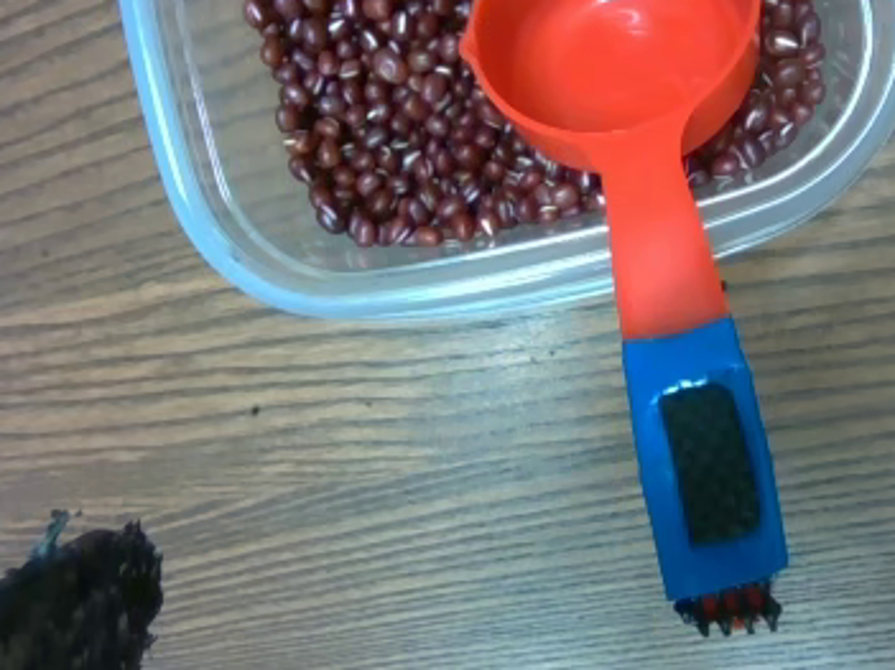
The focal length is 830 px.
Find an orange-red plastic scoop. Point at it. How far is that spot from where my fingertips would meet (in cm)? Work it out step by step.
Where the fingertips would meet: at (562, 577), depth ≈ 9.5 cm
Orange-red plastic scoop: at (613, 21), depth ≈ 20.3 cm
Forward = object depth - fingertip depth = 20.3 - 9.5 = 10.8 cm
Right of the fingertips ≈ 1.2 cm
Down from the fingertips ≈ -9.7 cm
Straight-line distance = √(forward² + right² + down²) = √(10.8² + 1.2² + (-9.7)²) = 14.6 cm
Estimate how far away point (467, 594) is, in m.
0.26
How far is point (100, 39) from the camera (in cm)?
26.0
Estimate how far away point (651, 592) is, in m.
0.24
